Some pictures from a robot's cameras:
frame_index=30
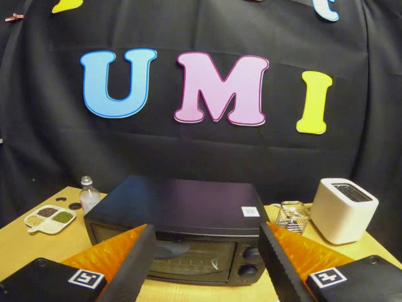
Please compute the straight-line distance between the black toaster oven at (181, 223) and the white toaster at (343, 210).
39.9 cm
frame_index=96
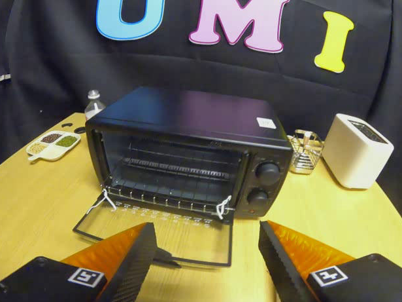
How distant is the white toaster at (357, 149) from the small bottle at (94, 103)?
64.3 cm
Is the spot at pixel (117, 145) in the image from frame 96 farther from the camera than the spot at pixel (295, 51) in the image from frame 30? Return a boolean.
false
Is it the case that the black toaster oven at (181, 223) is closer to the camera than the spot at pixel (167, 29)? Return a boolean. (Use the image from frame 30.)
true
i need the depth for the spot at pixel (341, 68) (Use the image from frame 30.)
76.1 cm
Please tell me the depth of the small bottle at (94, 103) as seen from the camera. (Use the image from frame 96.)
45.6 cm
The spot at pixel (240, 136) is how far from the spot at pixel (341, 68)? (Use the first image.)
62.0 cm
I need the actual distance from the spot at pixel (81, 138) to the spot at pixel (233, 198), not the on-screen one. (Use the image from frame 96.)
51.7 cm
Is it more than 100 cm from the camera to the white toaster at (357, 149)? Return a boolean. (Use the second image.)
false
